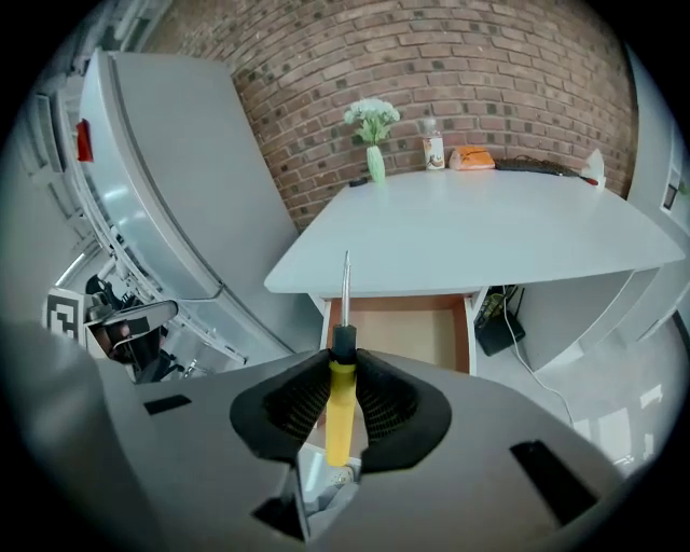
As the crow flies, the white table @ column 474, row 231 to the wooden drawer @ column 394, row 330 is 27.8 cm.
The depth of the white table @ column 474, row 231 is 20.6 cm.
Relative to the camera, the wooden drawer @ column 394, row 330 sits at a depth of 37.8 cm.
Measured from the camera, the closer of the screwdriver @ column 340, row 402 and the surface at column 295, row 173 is the screwdriver @ column 340, row 402.
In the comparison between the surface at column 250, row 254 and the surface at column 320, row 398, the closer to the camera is the surface at column 320, row 398.
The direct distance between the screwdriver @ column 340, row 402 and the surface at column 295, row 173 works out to 84.9 cm.
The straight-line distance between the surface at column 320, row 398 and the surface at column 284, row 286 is 17.6 cm.
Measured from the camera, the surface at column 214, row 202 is 39.5 cm away.
